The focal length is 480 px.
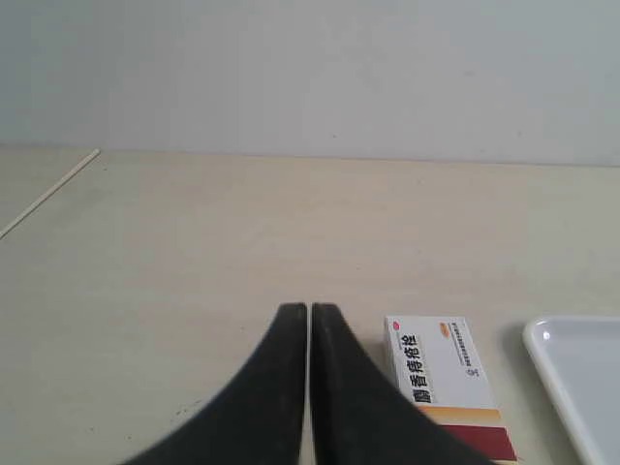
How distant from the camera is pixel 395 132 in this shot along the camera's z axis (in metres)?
0.643

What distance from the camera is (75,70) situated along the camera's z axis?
0.636 metres

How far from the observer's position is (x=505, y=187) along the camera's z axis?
590 millimetres

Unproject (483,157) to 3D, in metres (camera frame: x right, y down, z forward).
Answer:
(0.239, -0.073, 0.651)

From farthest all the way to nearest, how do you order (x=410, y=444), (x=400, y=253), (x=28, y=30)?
(x=28, y=30)
(x=400, y=253)
(x=410, y=444)

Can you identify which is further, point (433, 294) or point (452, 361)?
point (433, 294)

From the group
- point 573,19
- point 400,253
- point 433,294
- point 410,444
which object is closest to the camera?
point 410,444

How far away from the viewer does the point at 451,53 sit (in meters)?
0.582

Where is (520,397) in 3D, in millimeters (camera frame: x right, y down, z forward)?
(143, 126, 325)

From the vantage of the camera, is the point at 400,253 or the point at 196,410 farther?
the point at 400,253

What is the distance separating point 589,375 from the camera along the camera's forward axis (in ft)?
1.117

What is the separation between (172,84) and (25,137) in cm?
24.7

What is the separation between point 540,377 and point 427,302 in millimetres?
99

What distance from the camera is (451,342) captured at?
32.1 cm

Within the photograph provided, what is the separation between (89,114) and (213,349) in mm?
452

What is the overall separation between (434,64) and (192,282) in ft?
1.282

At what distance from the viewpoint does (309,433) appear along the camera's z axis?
103 millimetres

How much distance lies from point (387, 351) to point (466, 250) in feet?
0.596

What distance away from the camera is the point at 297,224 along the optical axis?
20.41 inches

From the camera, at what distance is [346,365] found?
85 mm

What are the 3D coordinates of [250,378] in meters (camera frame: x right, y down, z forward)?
(-0.010, 0.028, 0.081)

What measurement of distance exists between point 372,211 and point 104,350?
0.307m

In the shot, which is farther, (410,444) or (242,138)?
(242,138)
